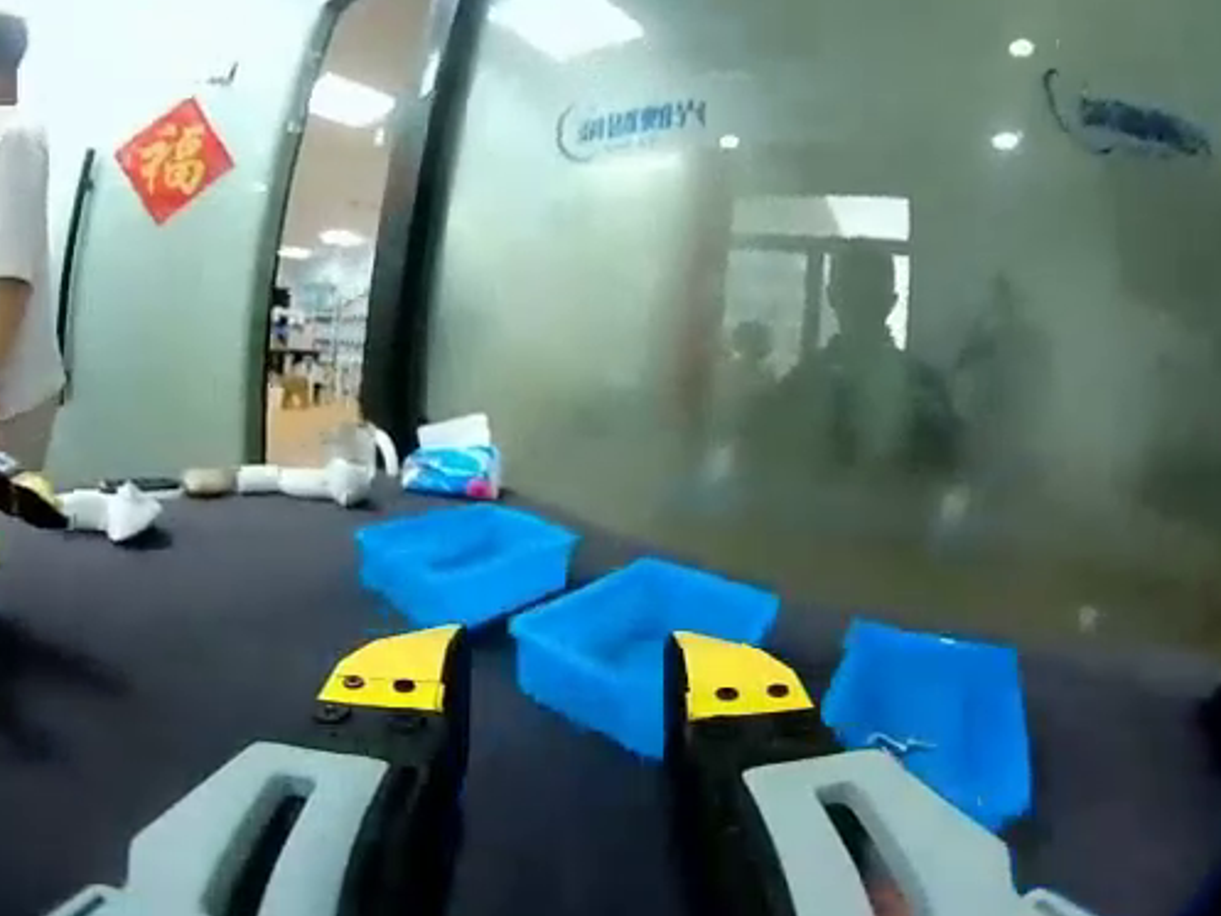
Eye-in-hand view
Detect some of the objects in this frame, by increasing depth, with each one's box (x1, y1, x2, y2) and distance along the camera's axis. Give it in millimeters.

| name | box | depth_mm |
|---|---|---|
| blue plastic tray | [511, 557, 779, 759] | 330 |
| blue plastic tray | [356, 503, 577, 626] | 472 |
| tissue pack | [400, 415, 501, 501] | 688 |

